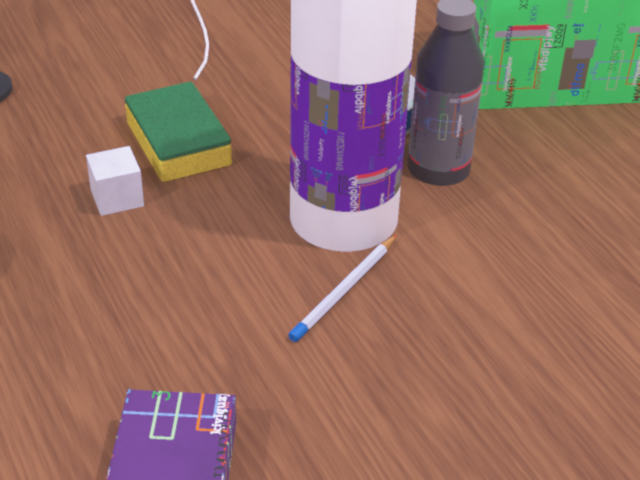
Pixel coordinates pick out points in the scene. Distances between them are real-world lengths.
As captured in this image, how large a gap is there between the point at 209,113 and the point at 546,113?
0.310m

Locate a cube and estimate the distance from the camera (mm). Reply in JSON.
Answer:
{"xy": [115, 180], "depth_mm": 909}

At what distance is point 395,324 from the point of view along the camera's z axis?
838 millimetres

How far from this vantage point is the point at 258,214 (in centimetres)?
93.1

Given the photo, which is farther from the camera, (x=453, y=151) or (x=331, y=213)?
(x=453, y=151)

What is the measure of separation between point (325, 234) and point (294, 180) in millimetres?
48

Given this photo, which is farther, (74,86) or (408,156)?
(74,86)

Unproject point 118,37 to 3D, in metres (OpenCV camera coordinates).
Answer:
(-0.200, -0.201, 1.136)

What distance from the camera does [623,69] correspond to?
1.040 metres

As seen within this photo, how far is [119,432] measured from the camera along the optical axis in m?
0.718

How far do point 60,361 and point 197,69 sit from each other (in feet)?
1.275

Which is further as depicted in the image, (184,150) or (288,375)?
(184,150)

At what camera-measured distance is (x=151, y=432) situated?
0.719 m

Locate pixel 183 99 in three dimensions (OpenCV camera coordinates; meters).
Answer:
(-0.120, -0.123, 1.004)

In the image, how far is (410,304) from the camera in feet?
2.803

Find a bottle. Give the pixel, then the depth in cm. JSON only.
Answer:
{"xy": [446, 97], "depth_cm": 90.7}

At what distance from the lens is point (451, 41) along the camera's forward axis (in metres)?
0.887

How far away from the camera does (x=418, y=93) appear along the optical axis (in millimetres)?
923

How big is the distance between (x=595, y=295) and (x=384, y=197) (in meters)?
0.176
